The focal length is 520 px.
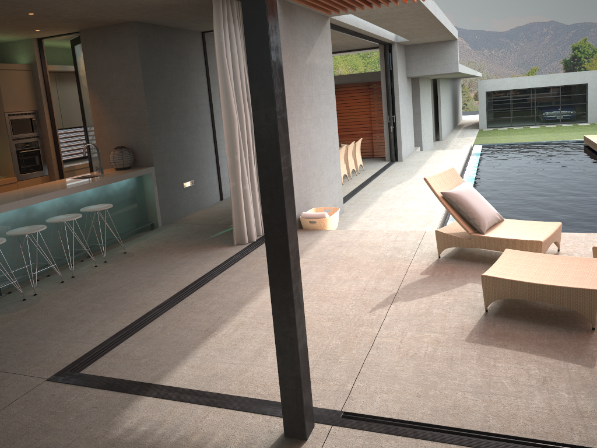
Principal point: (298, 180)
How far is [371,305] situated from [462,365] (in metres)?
1.11

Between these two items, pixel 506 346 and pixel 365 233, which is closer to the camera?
pixel 506 346

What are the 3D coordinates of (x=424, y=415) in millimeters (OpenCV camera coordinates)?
(675, 1252, 2754)

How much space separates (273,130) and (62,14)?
5.11 meters

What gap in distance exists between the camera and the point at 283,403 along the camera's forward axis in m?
2.61

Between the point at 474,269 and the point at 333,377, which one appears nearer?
the point at 333,377

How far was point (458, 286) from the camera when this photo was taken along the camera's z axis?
14.7 feet

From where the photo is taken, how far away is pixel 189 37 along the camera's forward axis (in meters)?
8.45

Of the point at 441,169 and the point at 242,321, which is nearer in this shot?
the point at 242,321

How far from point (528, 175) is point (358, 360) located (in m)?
8.77

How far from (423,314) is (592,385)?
1.29 meters

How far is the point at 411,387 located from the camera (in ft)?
9.89

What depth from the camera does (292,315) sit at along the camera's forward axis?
2.50 meters

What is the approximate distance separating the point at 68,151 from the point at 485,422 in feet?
29.3

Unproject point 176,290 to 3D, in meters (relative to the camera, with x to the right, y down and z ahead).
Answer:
(-1.16, 1.04, 4.91)

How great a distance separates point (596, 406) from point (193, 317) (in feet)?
9.55

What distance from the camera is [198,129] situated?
28.3 ft

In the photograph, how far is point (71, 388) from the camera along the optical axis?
3.30 m

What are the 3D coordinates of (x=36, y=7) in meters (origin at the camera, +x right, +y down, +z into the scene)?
(-2.94, -1.94, 5.79)

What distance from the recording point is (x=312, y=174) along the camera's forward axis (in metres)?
7.45

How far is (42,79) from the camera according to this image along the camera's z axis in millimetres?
8037

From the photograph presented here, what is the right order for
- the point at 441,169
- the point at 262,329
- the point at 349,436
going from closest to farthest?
the point at 349,436 → the point at 262,329 → the point at 441,169

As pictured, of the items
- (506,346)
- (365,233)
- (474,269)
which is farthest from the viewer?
(365,233)
